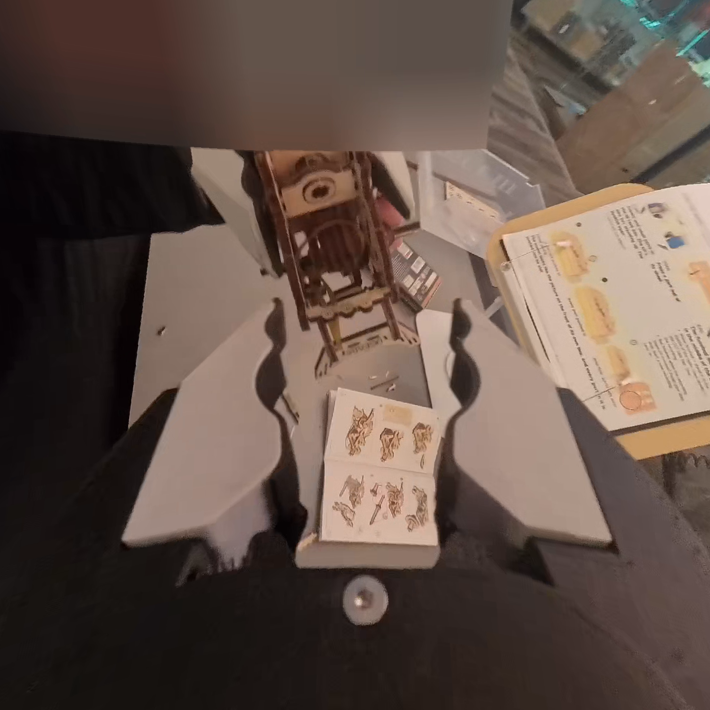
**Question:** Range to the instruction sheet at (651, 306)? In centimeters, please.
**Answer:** The depth is 45.0 centimeters.

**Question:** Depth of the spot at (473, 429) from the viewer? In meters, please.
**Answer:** I'd estimate 0.079 meters.

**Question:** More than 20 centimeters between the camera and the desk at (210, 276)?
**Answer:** yes

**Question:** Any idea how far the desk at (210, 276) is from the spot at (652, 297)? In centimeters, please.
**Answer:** Around 55.1 centimeters, point to point.

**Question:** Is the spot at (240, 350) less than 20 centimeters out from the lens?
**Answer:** yes

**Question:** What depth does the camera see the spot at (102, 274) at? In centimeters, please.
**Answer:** The spot at (102, 274) sits about 42.0 centimeters away.

